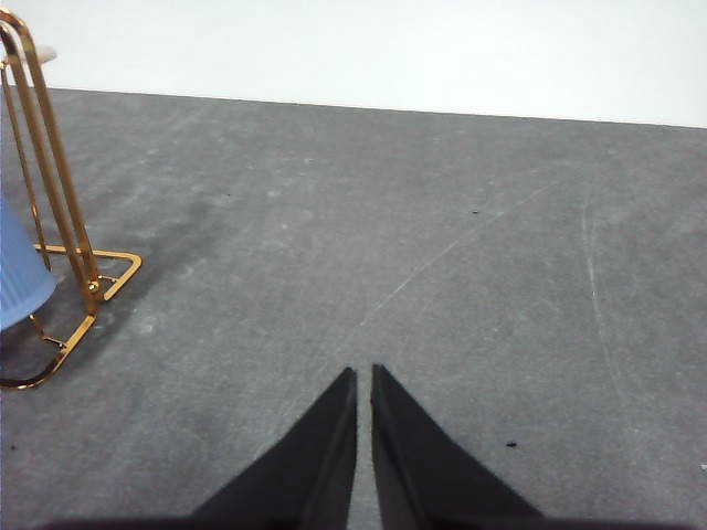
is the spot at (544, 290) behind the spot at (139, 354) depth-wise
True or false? true
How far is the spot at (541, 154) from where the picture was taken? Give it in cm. 57.5 cm
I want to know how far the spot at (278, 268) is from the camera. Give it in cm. 36.5 cm
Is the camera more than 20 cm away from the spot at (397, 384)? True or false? false
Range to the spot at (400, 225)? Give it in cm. 42.5 cm
